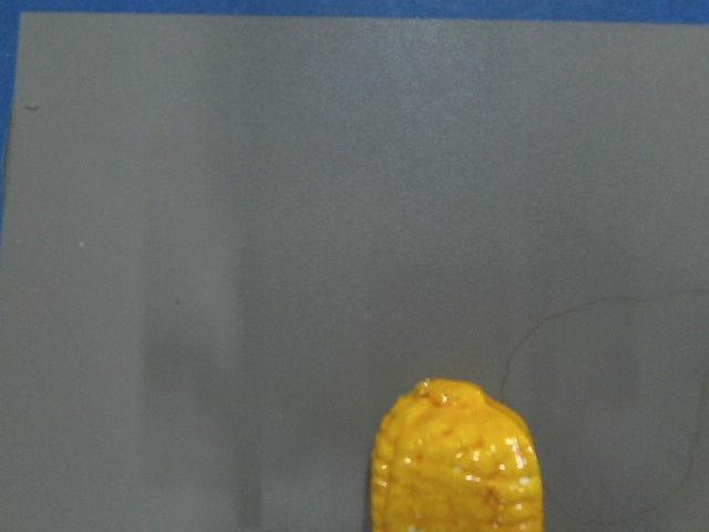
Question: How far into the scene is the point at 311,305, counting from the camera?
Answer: 170 mm

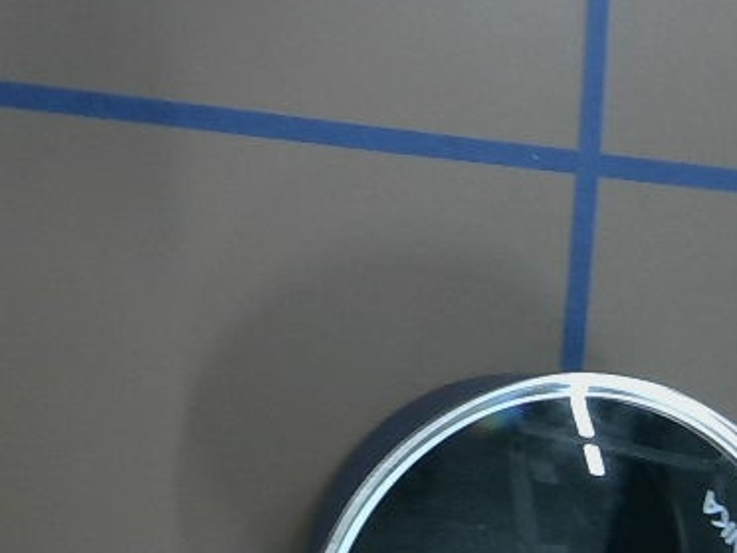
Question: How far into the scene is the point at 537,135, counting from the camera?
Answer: 382 mm

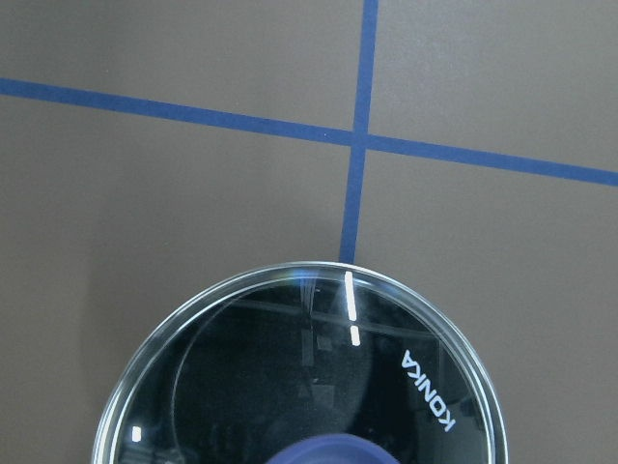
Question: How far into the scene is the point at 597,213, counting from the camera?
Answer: 311 mm

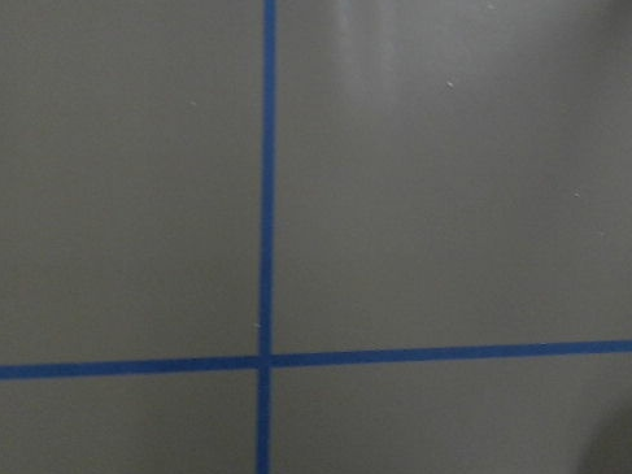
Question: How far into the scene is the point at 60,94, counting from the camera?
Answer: 459 mm

